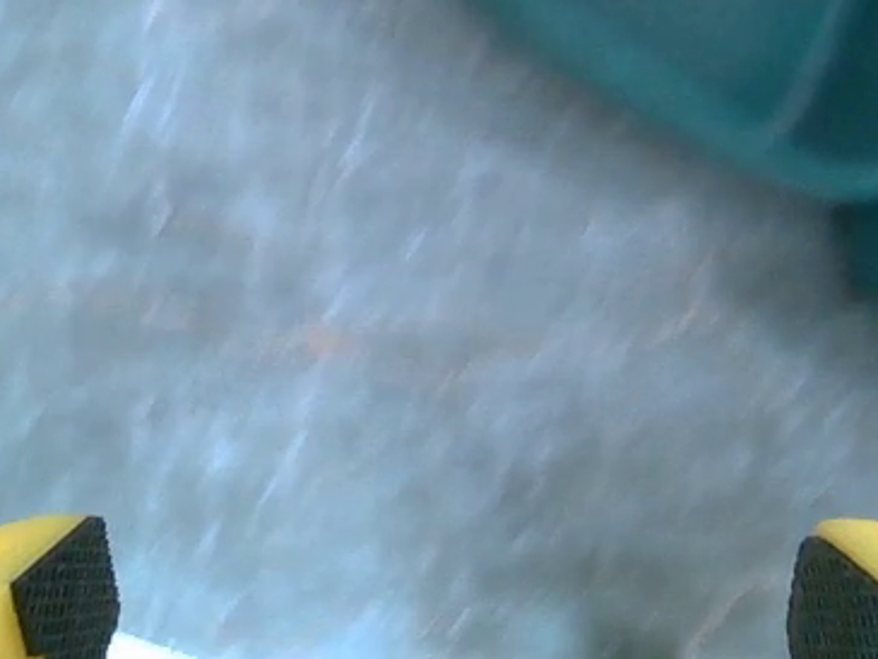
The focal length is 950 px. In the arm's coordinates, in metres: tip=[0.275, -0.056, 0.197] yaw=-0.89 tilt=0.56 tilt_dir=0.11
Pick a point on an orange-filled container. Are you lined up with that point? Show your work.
Orange-filled container: at (693, 56)
Going straight down, the gripper lands at: (249, 347)
Gap right in the image: about 0.144 m
Gap up in the image: about 0.088 m
Image right, in the arm's axes = (cos(yaw), sin(yaw)) = (cos(-0.89), sin(-0.89)) = (0.629, -0.777)
Image up, in the arm's axes = (-sin(yaw), cos(yaw)) = (0.777, 0.629)
Move = gap right * image right + gap up * image up = 0.144 * (0.629, -0.777) + 0.088 * (0.777, 0.629) = (0.159, -0.057) m
Target = tip + move = (0.275, -0.056) + (0.159, -0.057) = (0.434, -0.113) m
Distance to move = sqrt(0.159^2 + (-0.057)^2) = 0.169 m
Lined up (within 0.02 m)? 0.169 >= 0.02, so no
